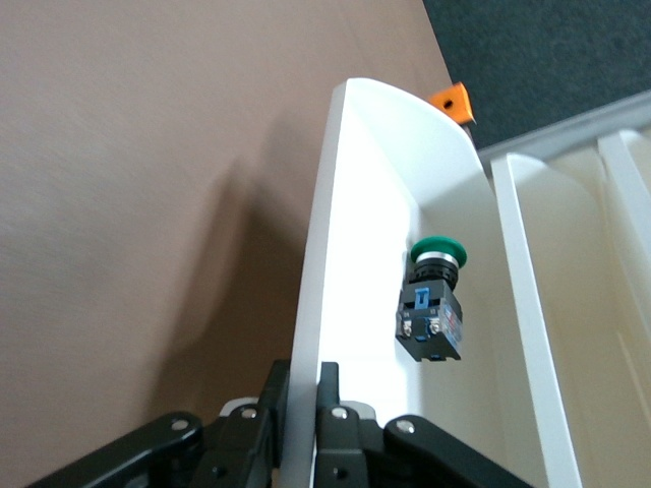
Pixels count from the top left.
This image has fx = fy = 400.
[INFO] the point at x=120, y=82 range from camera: 21 centimetres
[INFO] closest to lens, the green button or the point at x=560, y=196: The green button
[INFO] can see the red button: False
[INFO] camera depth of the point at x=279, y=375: 15 centimetres
